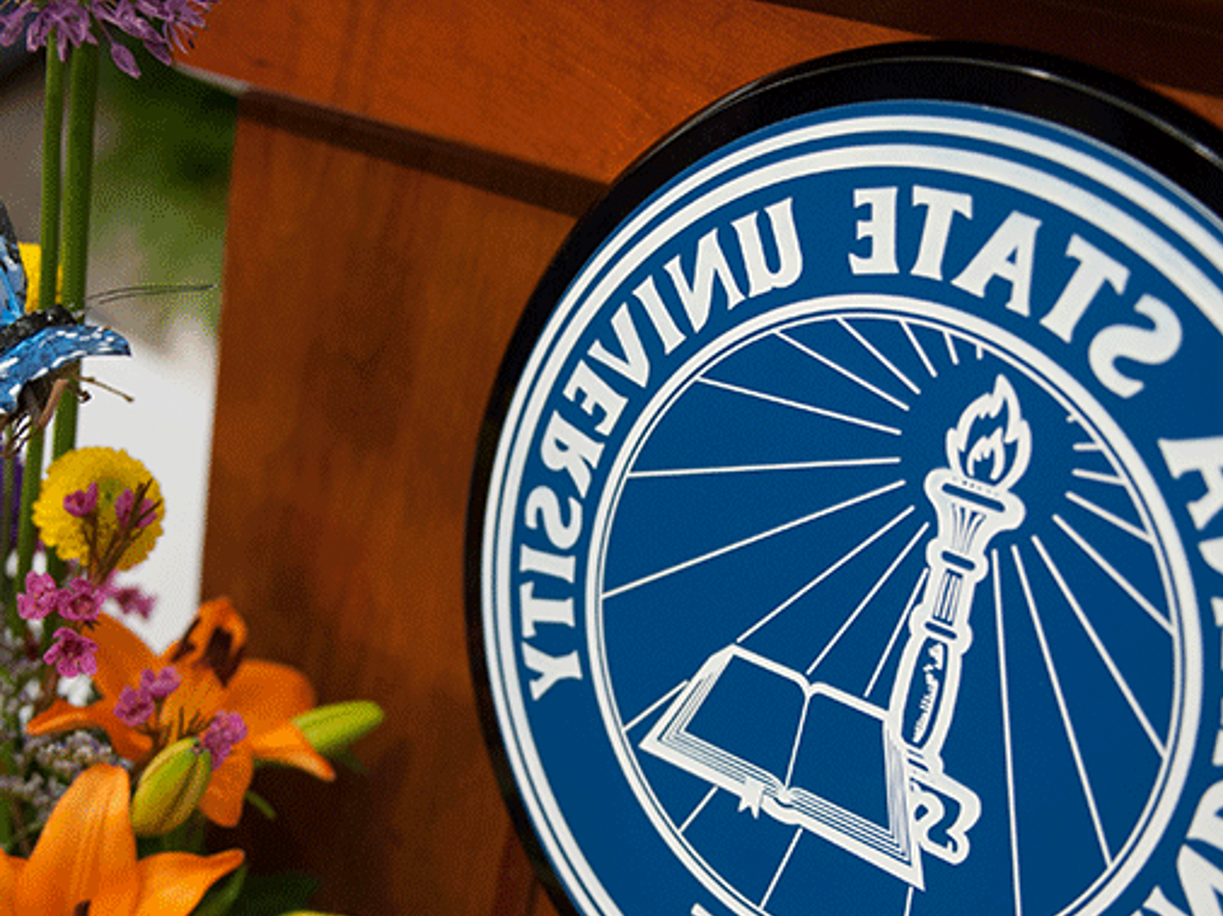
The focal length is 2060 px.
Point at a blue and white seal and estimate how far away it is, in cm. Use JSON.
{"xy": [946, 627], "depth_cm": 78.2}
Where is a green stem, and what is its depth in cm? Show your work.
Position in the image: (76, 209)
Edge pixels: (61, 455), (85, 44)
Apparent span = √((85 − 61)² + (455 − 44)²) = 412 px
True span ≈ 15.9 cm
Distance = focal length × true span ÷ apparent span = 2060 × 15.9 ÷ 412 = 79.5 cm
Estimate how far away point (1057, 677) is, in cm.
76.1
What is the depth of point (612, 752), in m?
0.864
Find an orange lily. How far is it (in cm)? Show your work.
Position in the image: (199, 702)
Edge pixels: (95, 677), (332, 767)
Apparent span = √((332 − 95)² + (767 − 677)²) = 254 px
True span ≈ 11.2 cm
Distance = focal length × true span ÷ apparent span = 2060 × 11.2 ÷ 254 = 90.8 cm
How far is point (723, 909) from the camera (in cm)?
83.8
